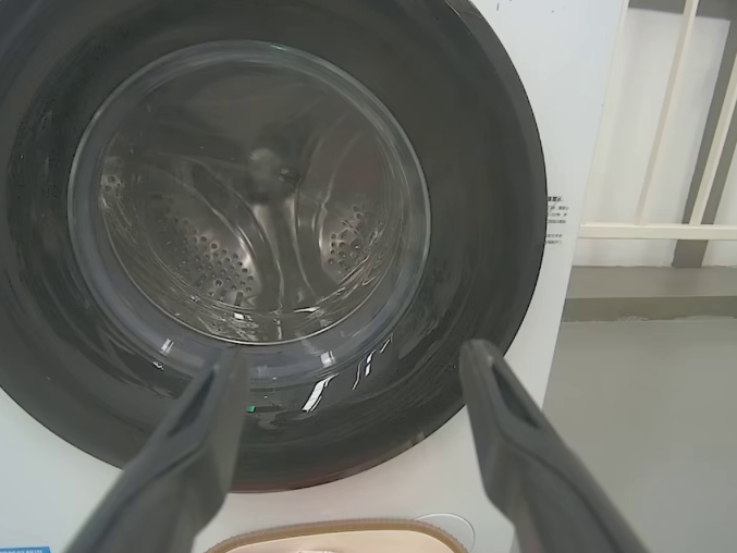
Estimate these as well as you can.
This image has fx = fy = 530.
(1) Give me the depth of pixel x=402, y=294. Report lengths in inches. Answer in a sentence.
Solution: From the lens, pixel x=402, y=294 is about 20.0in away.
(2) How far does the camera sit from pixel x=89, y=176 (inches)? Answer in a sentence.
Solution: The estimated depth of pixel x=89, y=176 from the camera is 17.3in.
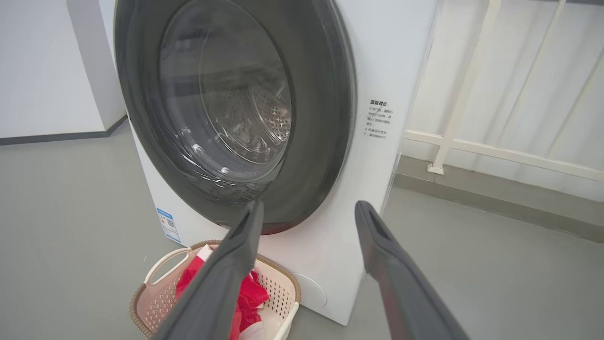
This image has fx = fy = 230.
(3) Give me the depth of pixel x=312, y=148. Report lengths in inches. Answer in a sentence.
Solution: From the lens, pixel x=312, y=148 is about 12.6in away.
(4) How far does the camera sit from pixel x=291, y=156 (inches)? Answer in a sentence.
Solution: The estimated depth of pixel x=291, y=156 from the camera is 14.0in.
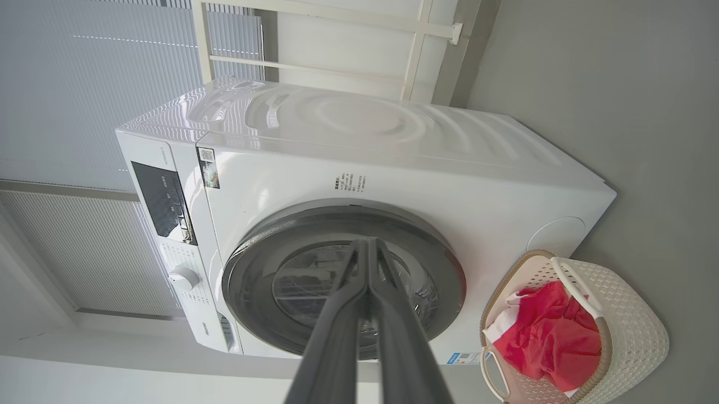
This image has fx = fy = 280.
(5) Give me the depth of pixel x=206, y=116. Report lengths in inches. Answer in a sentence.
Solution: From the lens, pixel x=206, y=116 is about 19.5in away.
(6) How far does the camera sit from pixel x=488, y=39 (inches)? Answer in a sentence.
Solution: The estimated depth of pixel x=488, y=39 from the camera is 38.5in.
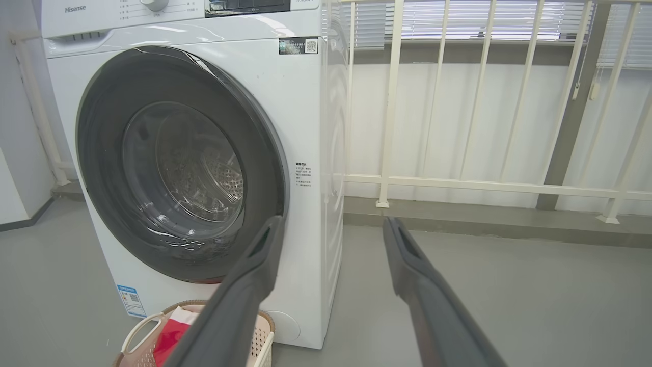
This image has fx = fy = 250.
(7) Give me the depth of pixel x=172, y=113. Report lengths in inches. Answer in a sentence.
Solution: From the lens, pixel x=172, y=113 is about 19.5in away.
(8) How far does the camera sit from pixel x=496, y=307 (inches)? Answer in a sentence.
Solution: The estimated depth of pixel x=496, y=307 from the camera is 31.5in.
